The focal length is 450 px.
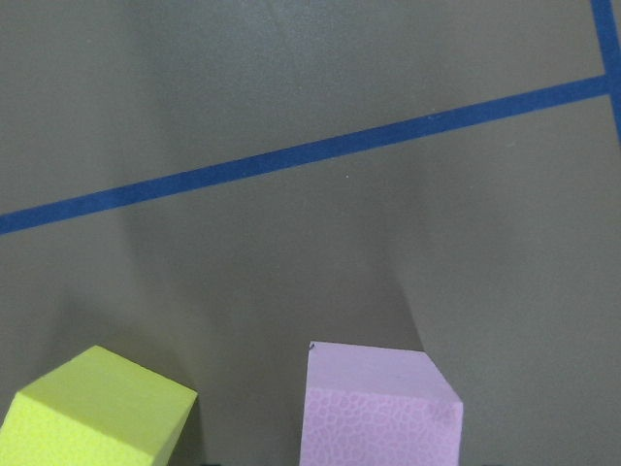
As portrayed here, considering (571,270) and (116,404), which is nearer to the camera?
(116,404)

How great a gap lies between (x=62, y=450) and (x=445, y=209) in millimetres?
202

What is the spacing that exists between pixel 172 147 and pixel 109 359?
0.374 feet

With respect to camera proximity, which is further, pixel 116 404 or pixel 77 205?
pixel 77 205

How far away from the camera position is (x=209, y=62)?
230mm

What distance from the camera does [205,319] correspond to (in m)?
0.24

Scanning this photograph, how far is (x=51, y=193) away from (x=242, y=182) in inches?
3.96

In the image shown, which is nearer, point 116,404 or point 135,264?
point 116,404

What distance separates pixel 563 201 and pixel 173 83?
0.686 feet

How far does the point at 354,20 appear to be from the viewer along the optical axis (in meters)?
0.23

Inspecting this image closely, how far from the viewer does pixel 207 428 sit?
0.24 m

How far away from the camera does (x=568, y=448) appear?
23.4 centimetres

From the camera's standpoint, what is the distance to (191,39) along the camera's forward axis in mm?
230

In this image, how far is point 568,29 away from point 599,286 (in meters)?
0.13

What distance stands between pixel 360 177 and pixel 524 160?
0.08 m

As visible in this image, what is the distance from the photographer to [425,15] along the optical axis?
8.91 inches

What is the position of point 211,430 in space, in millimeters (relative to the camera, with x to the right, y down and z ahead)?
(-53, 106, 238)

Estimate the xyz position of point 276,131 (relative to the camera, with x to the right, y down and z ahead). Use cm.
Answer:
(-1.8, -5.1, 23.1)

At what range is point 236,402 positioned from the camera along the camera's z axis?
237mm

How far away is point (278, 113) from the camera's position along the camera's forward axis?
0.755 feet

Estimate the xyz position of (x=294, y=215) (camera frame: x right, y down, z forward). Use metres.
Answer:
(-0.008, -0.008, 0.232)
